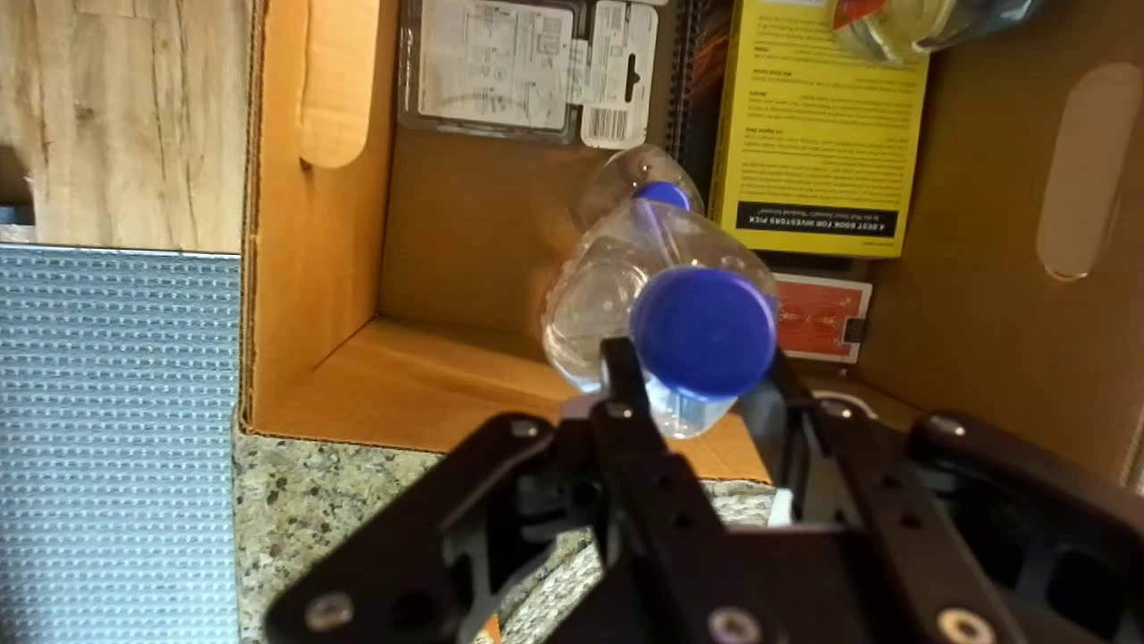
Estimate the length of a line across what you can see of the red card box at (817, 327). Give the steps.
Real size ≈ 6.7 cm
Endpoints: (814, 360), (824, 277)
Size in pixels = √((824 − 814)² + (360 − 277)²) = 84 px
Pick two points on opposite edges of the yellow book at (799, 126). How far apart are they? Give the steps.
Real size ≈ 14.4 cm
Endpoints: (721, 117), (917, 140)
Size in pixels = √((917 − 721)² + (140 − 117)²) = 197 px
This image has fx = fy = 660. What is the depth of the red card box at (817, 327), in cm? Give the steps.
Depth = focal length × real size ÷ size in pixels = 660 × 6.7 ÷ 84 = 52.6 cm
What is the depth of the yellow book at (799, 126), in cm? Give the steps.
Depth = focal length × real size ÷ size in pixels = 660 × 14.4 ÷ 197 = 48.2 cm
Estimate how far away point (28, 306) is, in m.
1.303
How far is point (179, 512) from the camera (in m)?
1.418
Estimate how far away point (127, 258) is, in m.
1.306
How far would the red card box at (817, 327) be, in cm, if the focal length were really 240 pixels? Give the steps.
Depth = focal length × real size ÷ size in pixels = 240 × 6.7 ÷ 84 = 19.1 cm
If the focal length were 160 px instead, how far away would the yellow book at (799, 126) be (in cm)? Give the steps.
Depth = focal length × real size ÷ size in pixels = 160 × 14.4 ÷ 197 = 11.7 cm
